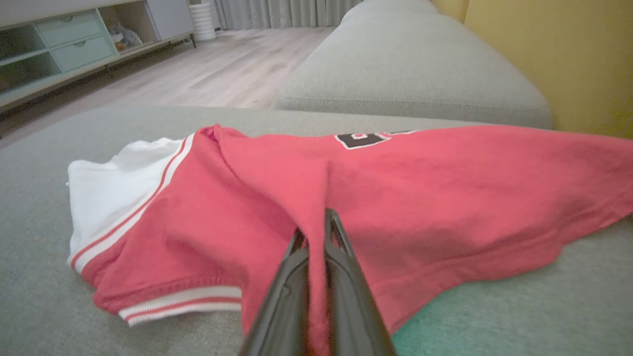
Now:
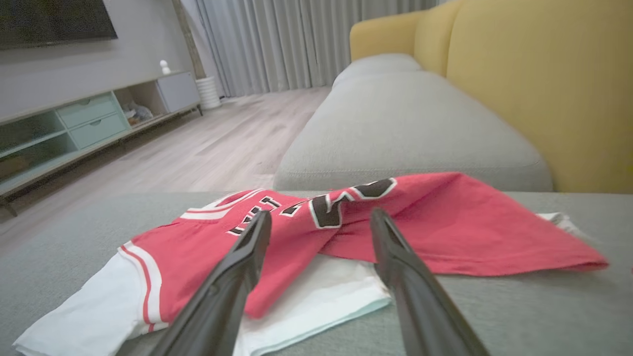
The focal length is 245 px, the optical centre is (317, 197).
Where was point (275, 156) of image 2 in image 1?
[273, 96]
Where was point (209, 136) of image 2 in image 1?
[203, 69]
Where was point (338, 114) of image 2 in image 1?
[345, 44]
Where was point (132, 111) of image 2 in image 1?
[119, 35]
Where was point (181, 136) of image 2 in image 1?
[172, 68]
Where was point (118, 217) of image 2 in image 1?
[110, 121]
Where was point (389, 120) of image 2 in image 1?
[400, 53]
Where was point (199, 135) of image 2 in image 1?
[192, 68]
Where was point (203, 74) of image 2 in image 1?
[199, 0]
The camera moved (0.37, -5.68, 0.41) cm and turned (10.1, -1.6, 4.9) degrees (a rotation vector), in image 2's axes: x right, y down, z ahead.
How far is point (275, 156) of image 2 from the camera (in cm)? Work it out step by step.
In image 1: (273, 96)
Lens distortion: small
Without the rotation = (273, 96) rotated by (-10.1, 1.6, -4.9) degrees = (276, 147)
Shift in y = 147 − 156 = -9 px, too small to triangulate
Depth ≈ 149.2 cm
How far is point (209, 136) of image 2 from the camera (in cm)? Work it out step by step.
In image 1: (203, 69)
Lens distortion: small
Without the rotation = (203, 69) rotated by (-10.1, 1.6, -4.9) degrees = (211, 130)
Shift in y = 130 − 136 = -6 px, too small to triangulate
Depth ≈ 208.5 cm
